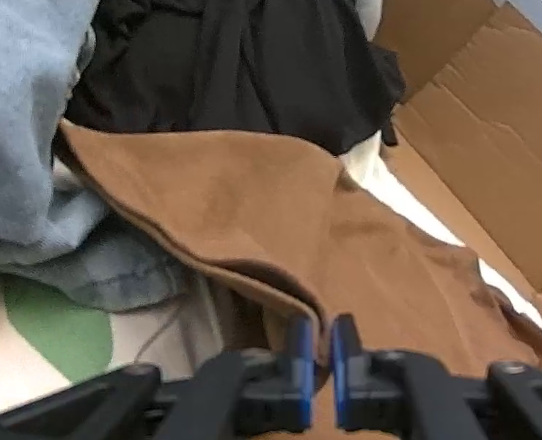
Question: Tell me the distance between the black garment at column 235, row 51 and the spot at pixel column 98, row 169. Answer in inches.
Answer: 6.7 in

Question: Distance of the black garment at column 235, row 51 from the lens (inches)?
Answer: 13.8 in

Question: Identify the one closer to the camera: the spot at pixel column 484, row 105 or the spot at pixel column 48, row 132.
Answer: the spot at pixel column 48, row 132

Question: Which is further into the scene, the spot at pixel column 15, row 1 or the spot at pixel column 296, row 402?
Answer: the spot at pixel column 15, row 1

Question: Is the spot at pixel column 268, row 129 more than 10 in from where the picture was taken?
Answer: yes

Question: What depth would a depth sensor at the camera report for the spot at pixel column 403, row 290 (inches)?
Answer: 15.9 in

